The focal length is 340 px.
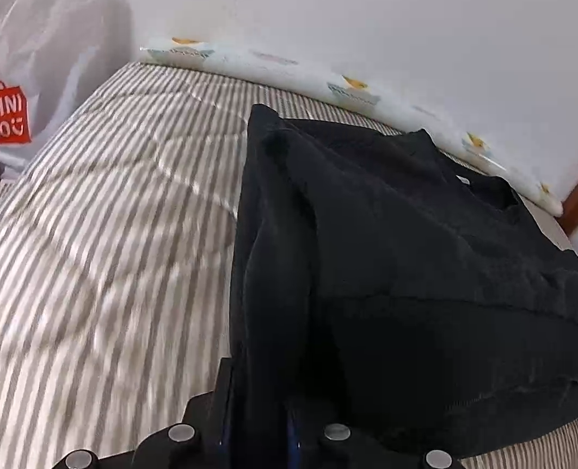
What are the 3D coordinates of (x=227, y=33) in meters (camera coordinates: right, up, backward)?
(-0.079, 0.296, -0.422)

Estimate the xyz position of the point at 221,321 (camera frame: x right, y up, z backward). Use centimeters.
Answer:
(-3.5, -4.5, -16.8)

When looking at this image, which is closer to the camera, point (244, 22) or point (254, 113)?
point (254, 113)

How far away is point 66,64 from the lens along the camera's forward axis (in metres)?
0.330

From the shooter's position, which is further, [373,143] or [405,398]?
[373,143]

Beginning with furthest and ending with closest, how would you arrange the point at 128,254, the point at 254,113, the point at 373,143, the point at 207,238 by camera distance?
the point at 373,143 → the point at 254,113 → the point at 207,238 → the point at 128,254

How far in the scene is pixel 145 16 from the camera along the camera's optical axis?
0.384 m

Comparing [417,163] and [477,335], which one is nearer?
[477,335]

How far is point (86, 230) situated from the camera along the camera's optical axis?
18.0 cm

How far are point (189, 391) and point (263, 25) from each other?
1.549ft

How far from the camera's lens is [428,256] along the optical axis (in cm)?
22.6

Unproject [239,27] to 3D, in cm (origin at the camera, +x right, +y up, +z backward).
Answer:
(-6.2, 30.2, -41.8)

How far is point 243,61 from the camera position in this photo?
1.352 feet

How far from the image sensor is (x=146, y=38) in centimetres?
40.1

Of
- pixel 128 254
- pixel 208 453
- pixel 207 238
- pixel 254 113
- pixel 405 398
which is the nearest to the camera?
pixel 208 453

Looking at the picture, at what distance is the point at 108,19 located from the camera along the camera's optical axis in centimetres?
35.6

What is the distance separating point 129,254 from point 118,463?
5.37 inches

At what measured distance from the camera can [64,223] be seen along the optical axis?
0.582 feet

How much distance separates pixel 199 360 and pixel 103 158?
0.588 feet

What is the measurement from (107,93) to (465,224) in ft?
1.296

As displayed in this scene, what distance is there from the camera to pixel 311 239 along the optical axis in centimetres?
17.1

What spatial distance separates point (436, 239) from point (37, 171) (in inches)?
12.26

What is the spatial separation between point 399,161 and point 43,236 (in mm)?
316
